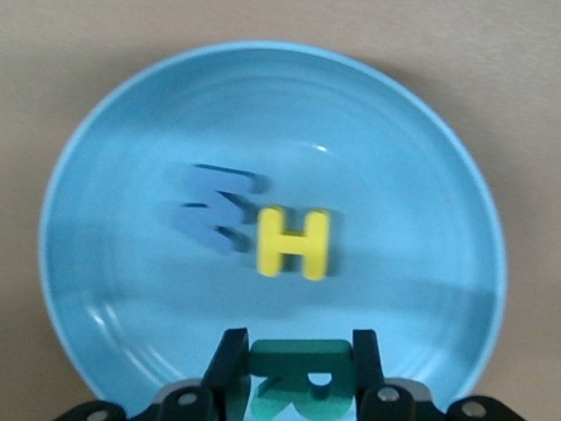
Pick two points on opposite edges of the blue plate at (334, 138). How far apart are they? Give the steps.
True span ≈ 19.0 cm
Edges: (41, 231), (498, 220)
Apparent span = √((498 - 41)² + (231 - 220)²) = 457 px
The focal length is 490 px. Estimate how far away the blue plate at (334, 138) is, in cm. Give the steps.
Distance from the camera = focal length × true span / apparent span = 490 × 19.0 / 457 = 20.4 cm
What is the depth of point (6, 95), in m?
0.22
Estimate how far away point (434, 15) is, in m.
0.20
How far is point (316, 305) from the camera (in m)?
0.23
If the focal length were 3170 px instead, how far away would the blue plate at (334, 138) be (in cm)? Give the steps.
Distance from the camera = focal length × true span / apparent span = 3170 × 19.0 / 457 = 131.8 cm
